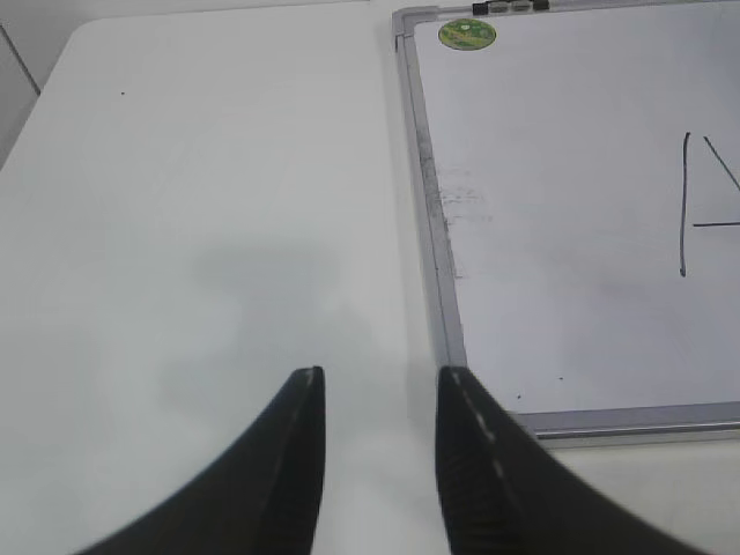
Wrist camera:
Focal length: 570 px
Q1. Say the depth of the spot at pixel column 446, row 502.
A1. 0.107m.

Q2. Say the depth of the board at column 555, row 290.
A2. 0.371m.

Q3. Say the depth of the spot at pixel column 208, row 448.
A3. 0.321m.

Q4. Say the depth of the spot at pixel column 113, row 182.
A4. 0.458m.

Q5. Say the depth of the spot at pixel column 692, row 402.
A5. 0.322m.

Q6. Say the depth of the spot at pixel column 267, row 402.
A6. 0.336m.

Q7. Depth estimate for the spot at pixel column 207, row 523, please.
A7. 0.067m.

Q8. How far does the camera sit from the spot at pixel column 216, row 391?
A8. 0.342m.

